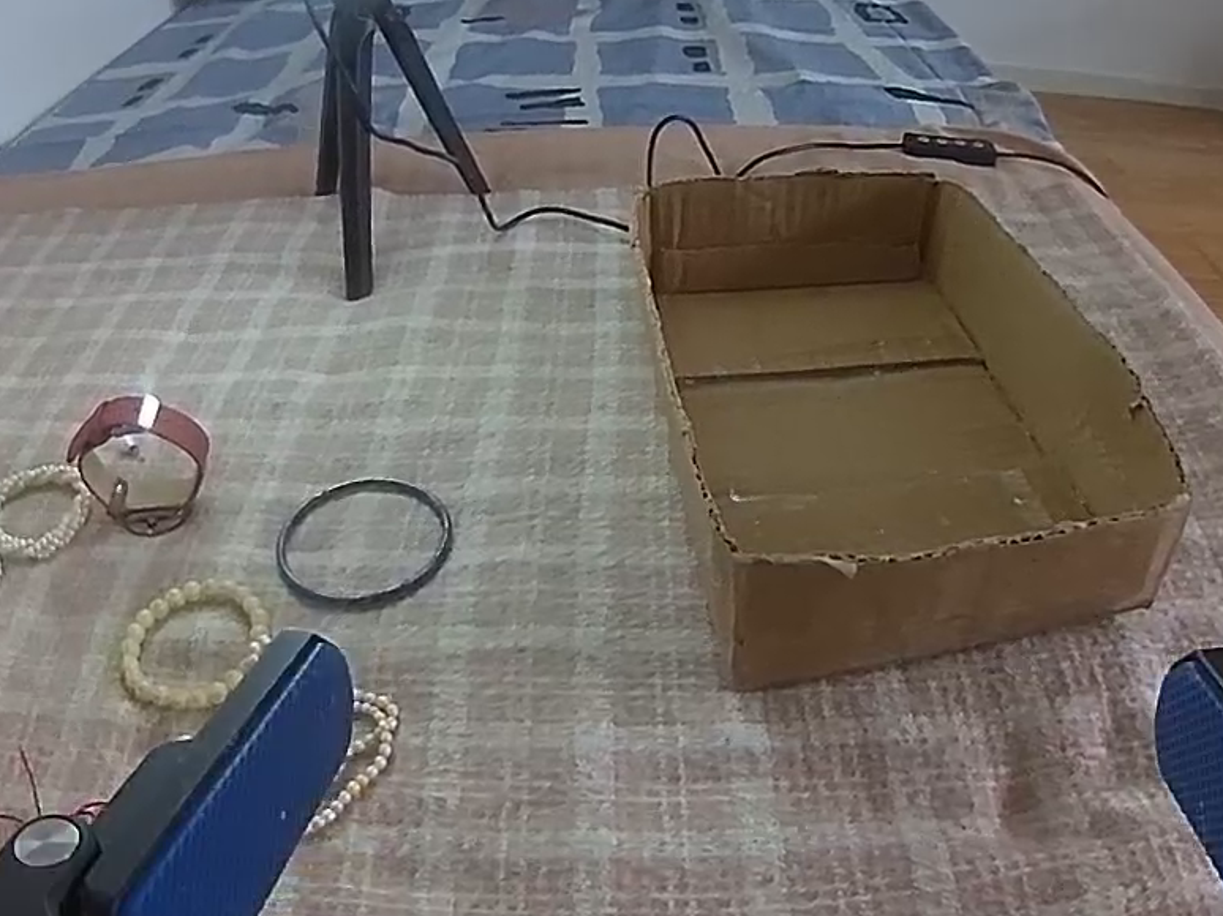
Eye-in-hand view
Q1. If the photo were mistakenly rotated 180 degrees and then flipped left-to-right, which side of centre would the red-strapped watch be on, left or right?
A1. Left.

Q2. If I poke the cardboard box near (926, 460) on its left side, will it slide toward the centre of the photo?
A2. No.

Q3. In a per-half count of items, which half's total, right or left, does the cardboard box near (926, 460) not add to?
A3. Left.

